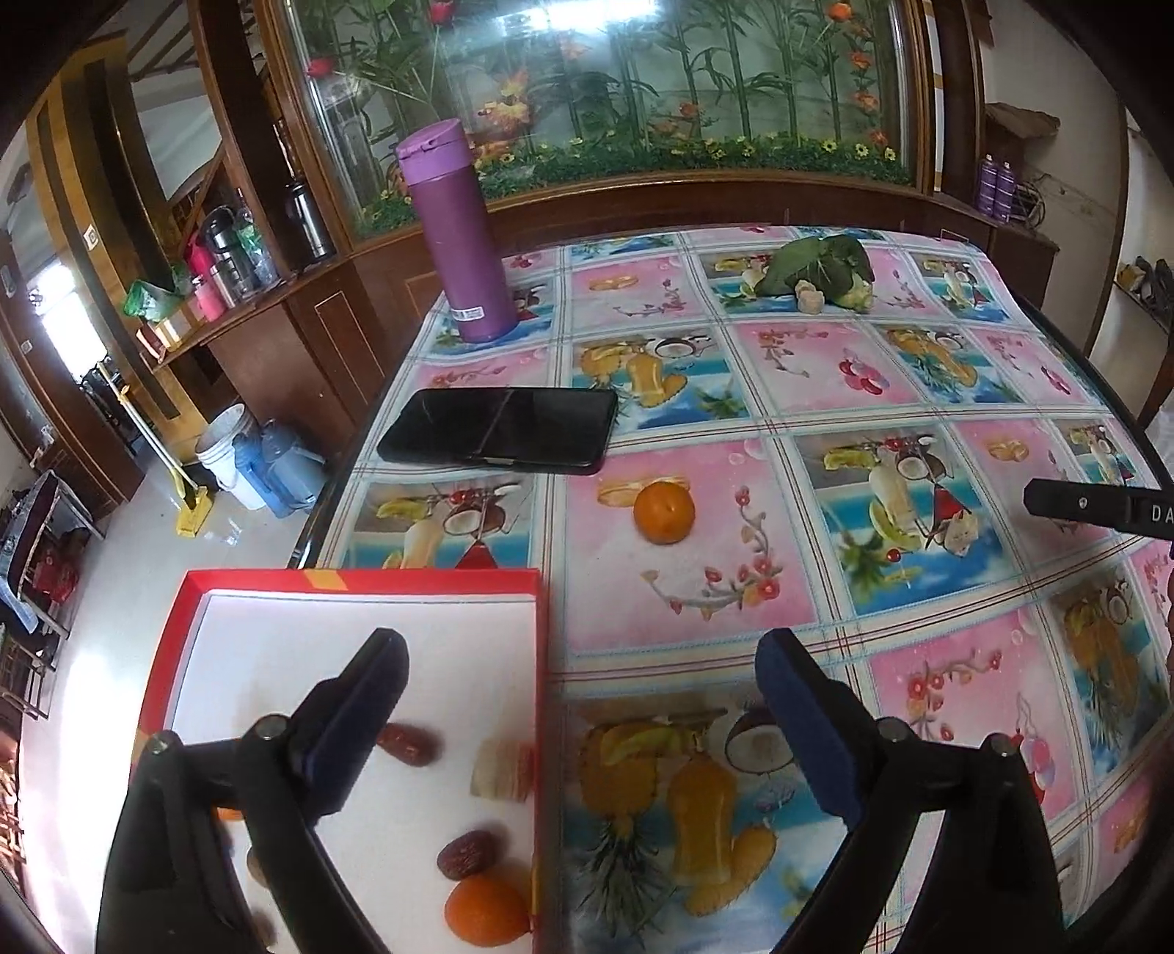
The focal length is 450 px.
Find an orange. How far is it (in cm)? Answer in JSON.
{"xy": [662, 511], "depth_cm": 22.1}
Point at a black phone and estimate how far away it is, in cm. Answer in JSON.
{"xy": [519, 428], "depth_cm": 29.9}
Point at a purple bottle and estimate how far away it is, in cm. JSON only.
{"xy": [434, 157], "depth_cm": 27.3}
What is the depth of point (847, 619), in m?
0.187
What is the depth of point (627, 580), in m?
0.227
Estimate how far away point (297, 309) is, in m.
1.061
